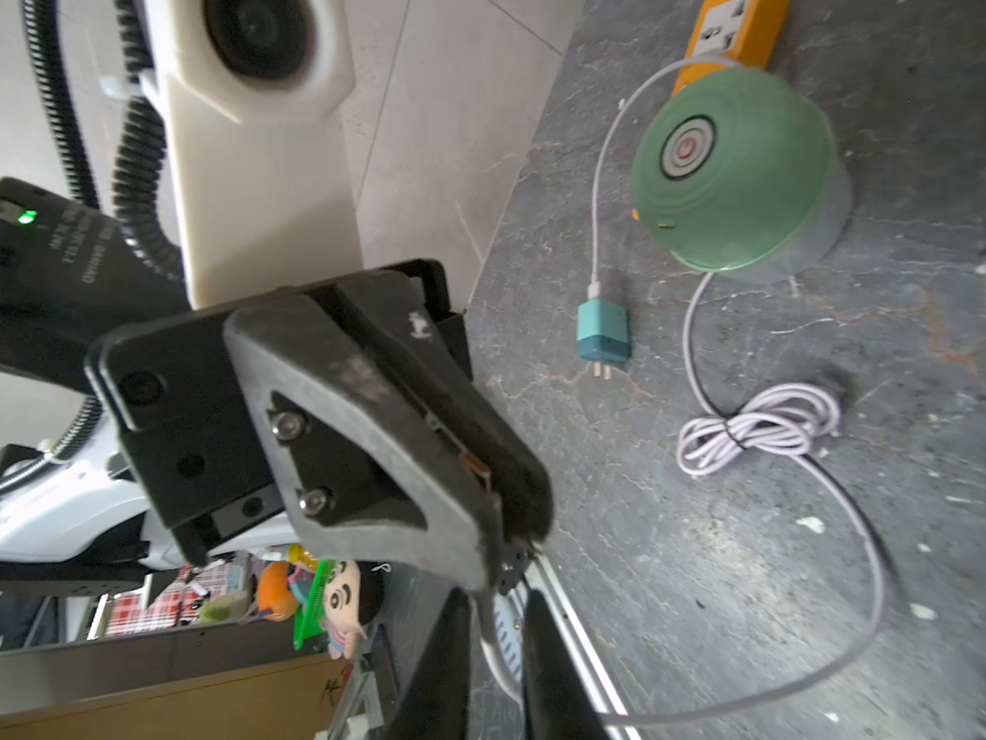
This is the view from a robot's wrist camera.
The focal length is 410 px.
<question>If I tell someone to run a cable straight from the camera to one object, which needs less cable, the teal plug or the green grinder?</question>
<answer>the green grinder</answer>
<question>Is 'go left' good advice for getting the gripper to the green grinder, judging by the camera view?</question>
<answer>no</answer>
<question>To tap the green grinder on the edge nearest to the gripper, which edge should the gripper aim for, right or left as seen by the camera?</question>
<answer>left</answer>
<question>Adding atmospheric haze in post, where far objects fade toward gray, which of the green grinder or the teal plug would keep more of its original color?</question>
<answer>the green grinder</answer>
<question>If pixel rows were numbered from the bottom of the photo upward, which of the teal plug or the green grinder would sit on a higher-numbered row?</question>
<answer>the green grinder</answer>
